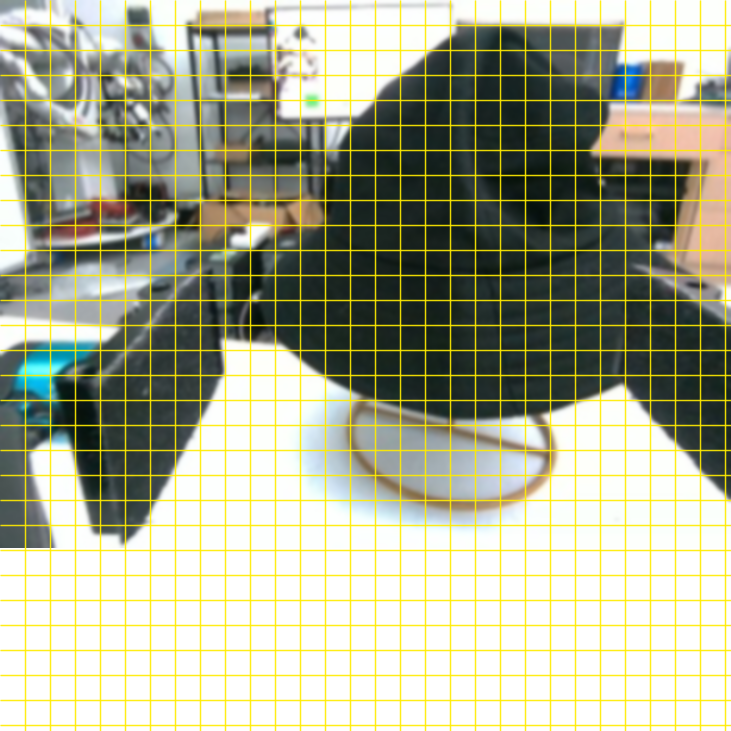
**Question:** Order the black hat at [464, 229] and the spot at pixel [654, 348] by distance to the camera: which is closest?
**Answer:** the spot at pixel [654, 348]

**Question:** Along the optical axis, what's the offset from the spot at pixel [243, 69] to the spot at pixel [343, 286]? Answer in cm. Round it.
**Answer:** approx. -270 centimetres

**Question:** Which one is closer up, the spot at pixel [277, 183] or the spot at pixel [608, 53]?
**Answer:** the spot at pixel [608, 53]

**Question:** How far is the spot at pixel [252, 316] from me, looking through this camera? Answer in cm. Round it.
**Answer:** approx. 171 centimetres

